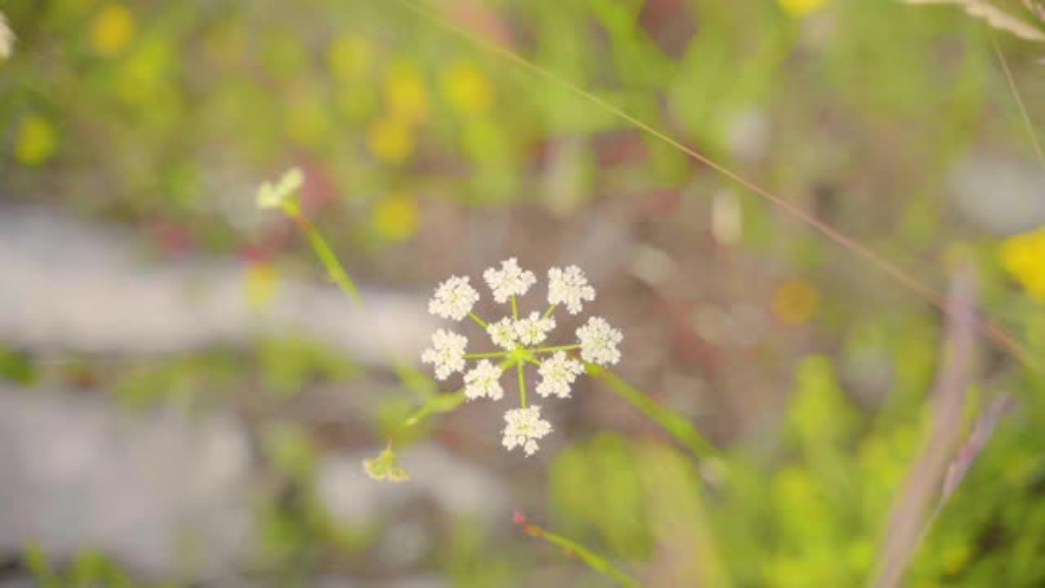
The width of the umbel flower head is 3.7 cm.
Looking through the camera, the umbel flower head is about 25.6 cm away.
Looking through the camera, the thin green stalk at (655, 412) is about 30.8 cm away.
